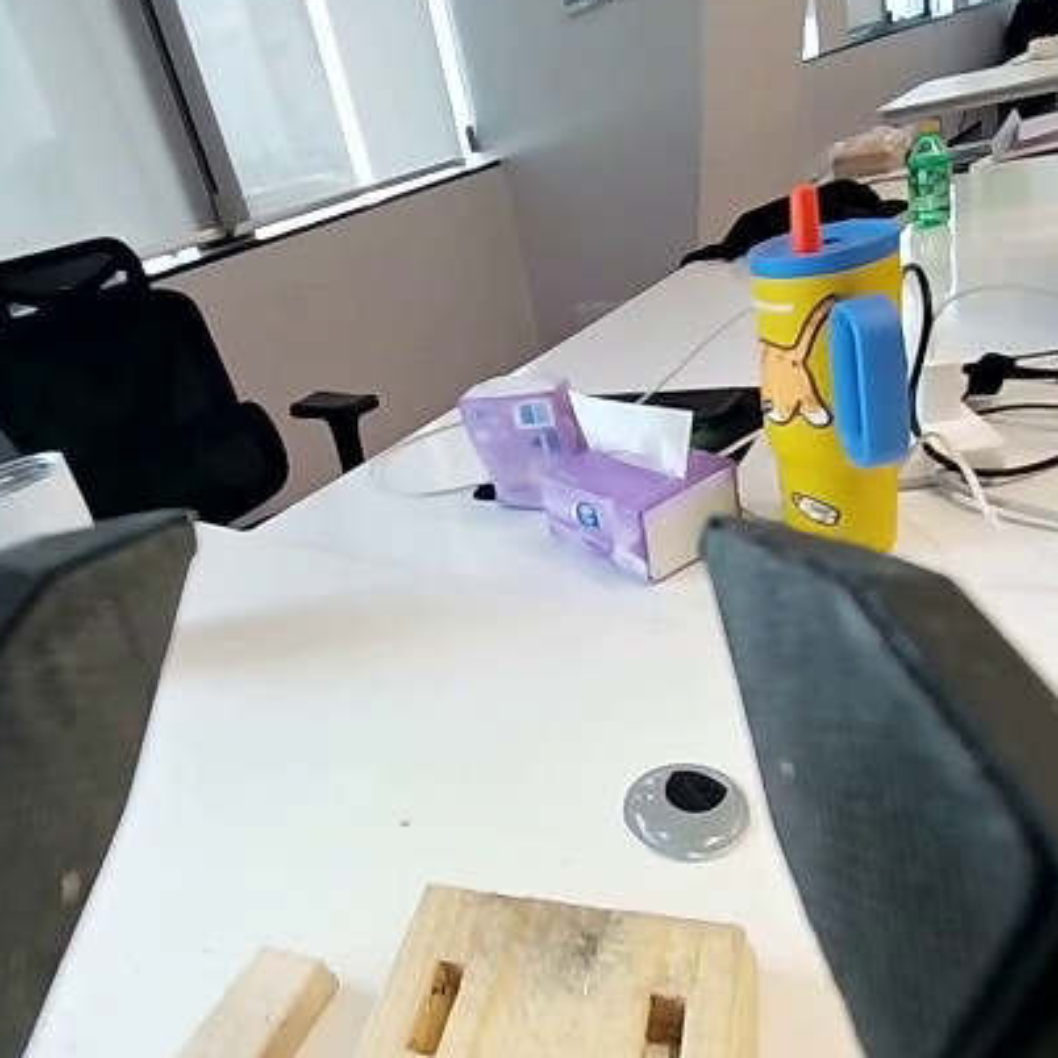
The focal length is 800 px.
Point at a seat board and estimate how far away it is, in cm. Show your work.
Location: (559, 1006)
Edges: (382, 993), (756, 993)
Size in pixels = 756 − 382 = 374 px
True size ≈ 11.0 cm
Distance = focal length × true size / size in pixels = 800 × 11.0 / 374 = 23.5 cm
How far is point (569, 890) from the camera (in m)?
0.350
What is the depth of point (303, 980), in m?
0.322
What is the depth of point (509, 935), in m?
0.256
